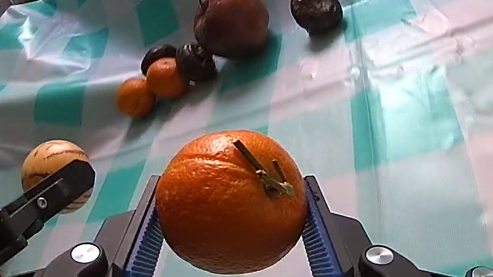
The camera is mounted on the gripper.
### Where along the depth axis is the large dark red apple, counting from the camera?
1. 166 millimetres 2. 285 millimetres 3. 97 millimetres
2. 285 millimetres

### Where along the depth axis is the orange @ [219, 217], counting from the camera?
1. 61 millimetres 2. 128 millimetres 3. 88 millimetres 4. 186 millimetres
3. 88 millimetres

### Where along the depth axis is the dark round fruit @ [316, 9], counting from the camera?
1. 265 millimetres 2. 166 millimetres 3. 104 millimetres
1. 265 millimetres

### Where along the depth axis is the small dark fruit @ [164, 51], counting from the camera?
1. 1013 millimetres 2. 600 millimetres 3. 355 millimetres 4. 210 millimetres
3. 355 millimetres

### Ignore everything else; how wide is the orange @ [219, 217]?
1. 41 millimetres 2. 88 millimetres
1. 41 millimetres

